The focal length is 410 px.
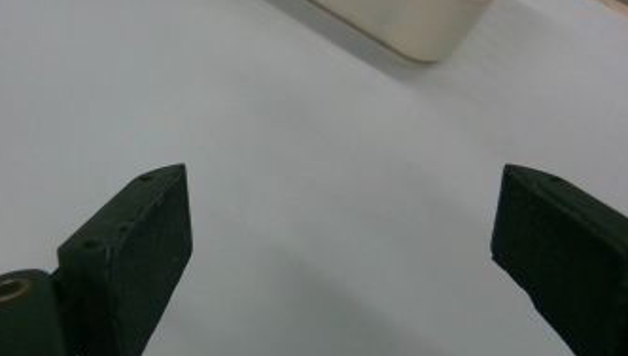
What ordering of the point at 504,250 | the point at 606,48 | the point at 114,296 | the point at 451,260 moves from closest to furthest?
the point at 114,296 < the point at 504,250 < the point at 451,260 < the point at 606,48

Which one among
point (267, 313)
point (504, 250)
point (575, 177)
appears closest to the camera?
point (504, 250)

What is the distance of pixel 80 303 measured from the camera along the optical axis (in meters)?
0.063

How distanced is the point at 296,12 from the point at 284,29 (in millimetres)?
17

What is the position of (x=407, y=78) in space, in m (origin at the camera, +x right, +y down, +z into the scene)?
(0.049, -0.052, 0.215)

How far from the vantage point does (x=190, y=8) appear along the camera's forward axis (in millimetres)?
207

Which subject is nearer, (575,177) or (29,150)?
(29,150)

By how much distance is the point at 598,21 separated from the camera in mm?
296

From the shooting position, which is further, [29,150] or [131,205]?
[29,150]

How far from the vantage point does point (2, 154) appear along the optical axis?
0.475 ft

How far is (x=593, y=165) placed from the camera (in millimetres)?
212

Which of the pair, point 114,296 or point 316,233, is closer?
point 114,296

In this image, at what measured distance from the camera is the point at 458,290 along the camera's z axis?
0.158 m

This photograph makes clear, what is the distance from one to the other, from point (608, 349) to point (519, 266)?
0.023 meters

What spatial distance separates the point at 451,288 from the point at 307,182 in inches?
2.69

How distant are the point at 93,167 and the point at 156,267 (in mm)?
91

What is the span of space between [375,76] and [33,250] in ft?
0.540

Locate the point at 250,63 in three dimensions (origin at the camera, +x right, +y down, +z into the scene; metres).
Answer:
(-0.031, -0.055, 0.196)

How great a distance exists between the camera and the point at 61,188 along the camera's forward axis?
0.143 m

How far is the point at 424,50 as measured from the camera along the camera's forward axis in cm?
20.9

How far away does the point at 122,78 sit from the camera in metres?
0.174

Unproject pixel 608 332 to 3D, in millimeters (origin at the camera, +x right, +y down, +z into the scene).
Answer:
(49, 26, 70)
